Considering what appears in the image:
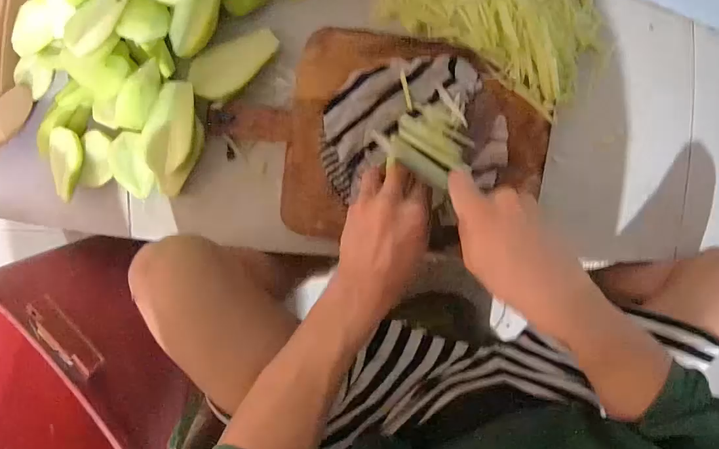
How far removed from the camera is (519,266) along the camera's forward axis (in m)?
0.279

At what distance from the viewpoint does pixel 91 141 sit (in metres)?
0.420

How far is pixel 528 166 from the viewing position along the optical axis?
1.408 feet

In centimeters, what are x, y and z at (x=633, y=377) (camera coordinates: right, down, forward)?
(23.8, 14.5, 28.1)

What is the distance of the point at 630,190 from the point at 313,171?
1.385 ft

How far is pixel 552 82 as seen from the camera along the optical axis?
1.269 feet

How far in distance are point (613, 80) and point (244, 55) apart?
46.7 centimetres

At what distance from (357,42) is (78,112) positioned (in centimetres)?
37.7

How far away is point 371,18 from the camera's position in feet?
1.364

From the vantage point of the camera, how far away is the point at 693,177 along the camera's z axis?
1.500 ft

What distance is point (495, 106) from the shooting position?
0.409 m

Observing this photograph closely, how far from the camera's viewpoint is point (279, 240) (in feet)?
1.573

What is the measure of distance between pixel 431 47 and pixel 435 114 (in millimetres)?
75

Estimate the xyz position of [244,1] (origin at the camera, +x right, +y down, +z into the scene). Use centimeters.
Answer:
(-13.7, -24.4, 38.9)

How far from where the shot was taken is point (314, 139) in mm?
426

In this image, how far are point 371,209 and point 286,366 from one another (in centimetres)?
14.9

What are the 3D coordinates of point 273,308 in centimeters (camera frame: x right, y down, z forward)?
(-9.8, 9.5, 43.8)

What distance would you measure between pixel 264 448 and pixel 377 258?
0.605 feet
